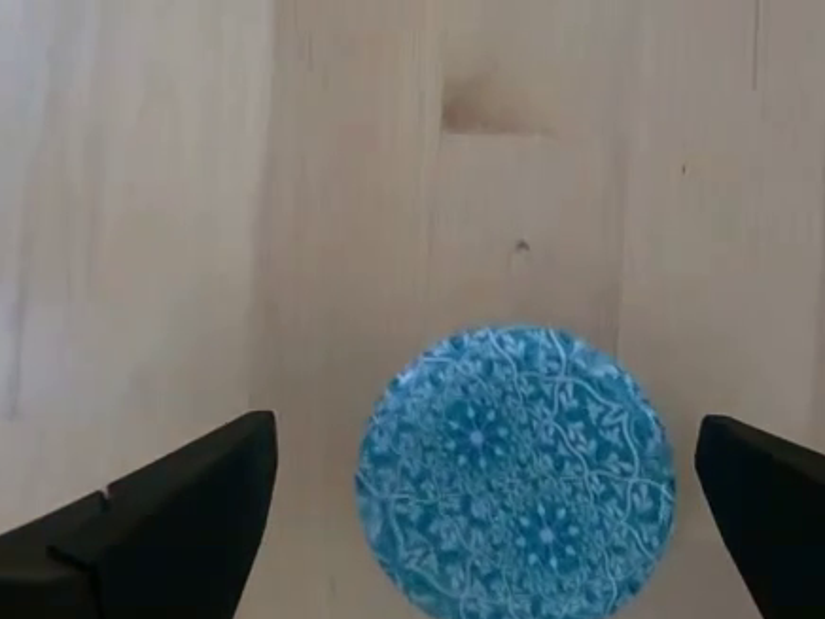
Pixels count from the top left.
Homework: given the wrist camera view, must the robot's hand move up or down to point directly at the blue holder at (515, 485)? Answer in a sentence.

Per the wrist feed, pointing the jaws at the blue holder at (515, 485) needs a move down.

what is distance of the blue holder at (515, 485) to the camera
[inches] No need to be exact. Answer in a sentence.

The depth of the blue holder at (515, 485) is 5 in.

